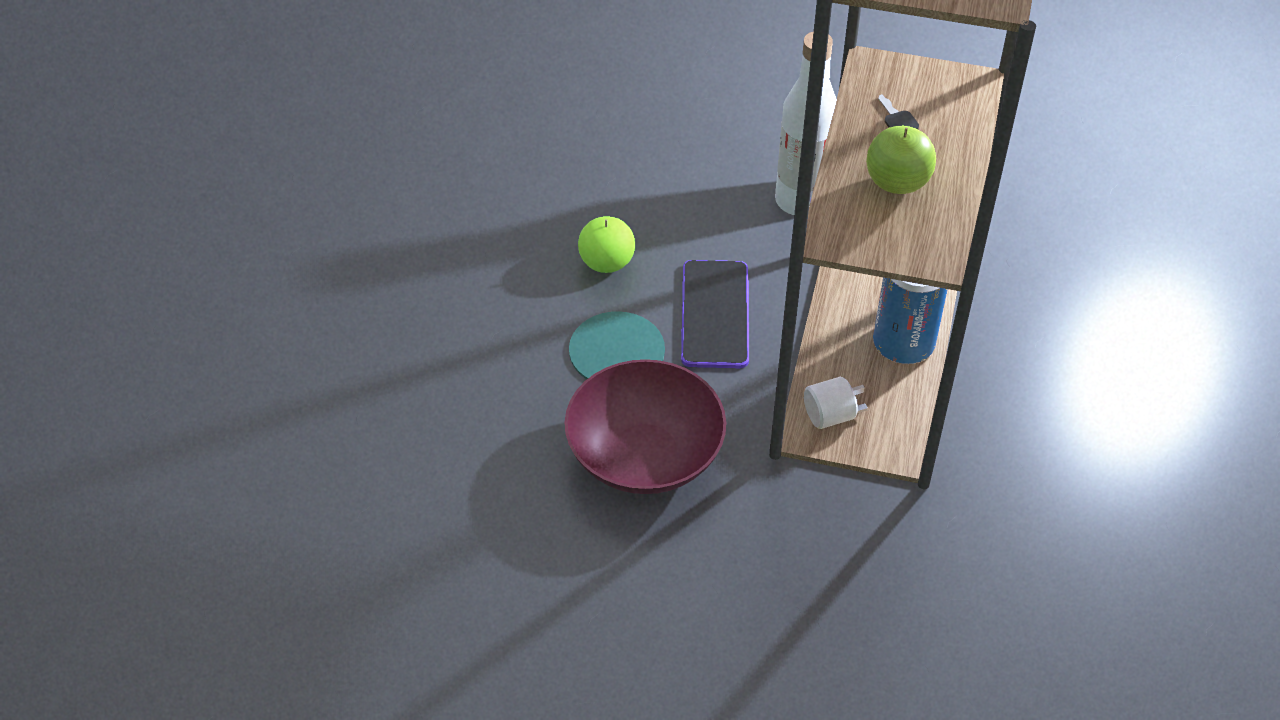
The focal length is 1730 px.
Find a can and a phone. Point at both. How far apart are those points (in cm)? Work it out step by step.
Can: at (908, 320), depth ≈ 175.0 cm
Phone: at (715, 314), depth ≈ 185.0 cm
Difference in the image plane ≈ 19.1 cm
Depth difference = 185.0 − 175.0 = 10.0 cm
Total distance = √(difference in the image plane² + depth difference²) = √(19.1² + 10.0²) = 21.6 cm
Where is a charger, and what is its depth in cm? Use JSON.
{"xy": [832, 402], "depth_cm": 172.7}
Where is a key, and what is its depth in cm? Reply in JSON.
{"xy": [897, 116], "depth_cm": 162.2}
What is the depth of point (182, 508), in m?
1.70
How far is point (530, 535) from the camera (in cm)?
168.2
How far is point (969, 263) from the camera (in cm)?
146.3
